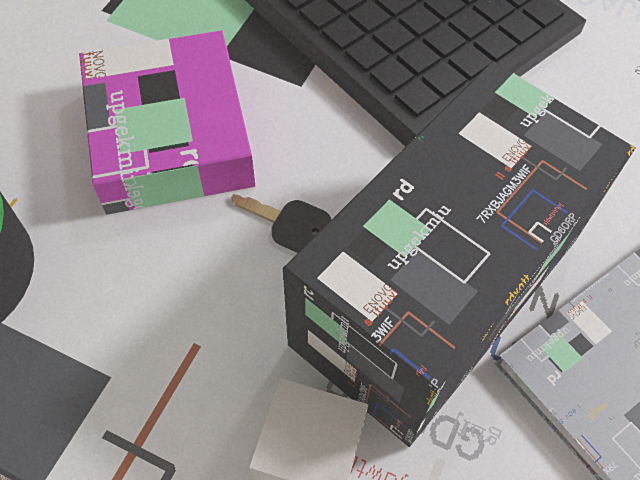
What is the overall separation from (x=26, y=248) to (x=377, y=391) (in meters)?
0.171

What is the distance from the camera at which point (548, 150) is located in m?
0.282

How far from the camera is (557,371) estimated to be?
0.306 meters

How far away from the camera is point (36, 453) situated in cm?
29.7

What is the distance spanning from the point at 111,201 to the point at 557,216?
0.652ft

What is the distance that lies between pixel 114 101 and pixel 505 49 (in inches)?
7.92

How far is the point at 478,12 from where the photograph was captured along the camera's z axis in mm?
402

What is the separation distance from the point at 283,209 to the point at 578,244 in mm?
141

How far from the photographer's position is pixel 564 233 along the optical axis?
10.40 inches

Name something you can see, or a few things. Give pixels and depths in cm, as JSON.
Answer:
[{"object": "box", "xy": [447, 247], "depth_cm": 26.0}]

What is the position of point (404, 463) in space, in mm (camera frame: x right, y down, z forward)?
(34, 90, 297)

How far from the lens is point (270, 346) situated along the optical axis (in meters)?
0.321

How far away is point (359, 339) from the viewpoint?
0.252 metres

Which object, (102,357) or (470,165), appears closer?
(470,165)

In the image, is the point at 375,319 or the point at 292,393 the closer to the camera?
the point at 375,319

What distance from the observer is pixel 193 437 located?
301mm

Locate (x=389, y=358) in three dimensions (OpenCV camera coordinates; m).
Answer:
(0.023, 0.039, 0.245)

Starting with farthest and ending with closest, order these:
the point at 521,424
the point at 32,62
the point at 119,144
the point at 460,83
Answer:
the point at 32,62 → the point at 460,83 → the point at 119,144 → the point at 521,424
